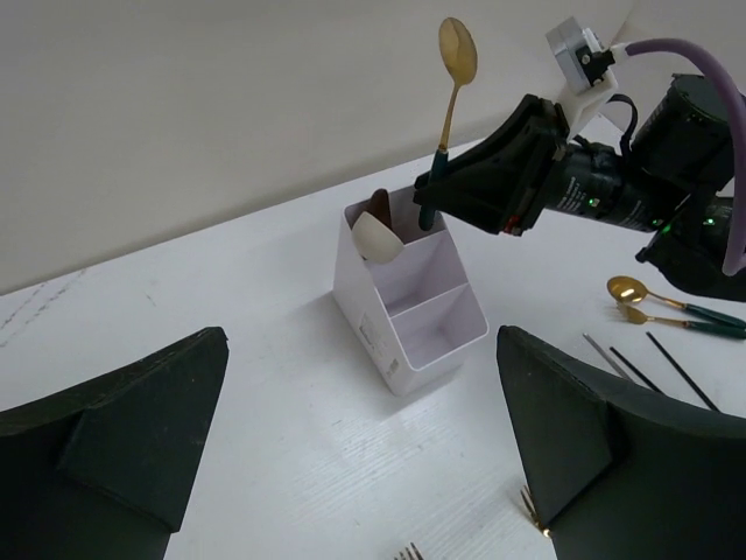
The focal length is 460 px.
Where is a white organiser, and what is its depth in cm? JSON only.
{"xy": [413, 309], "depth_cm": 41.7}
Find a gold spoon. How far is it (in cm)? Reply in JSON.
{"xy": [627, 291], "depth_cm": 58.5}
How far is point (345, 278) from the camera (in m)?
0.452
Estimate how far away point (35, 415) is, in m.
0.078
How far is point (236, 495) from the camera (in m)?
0.384
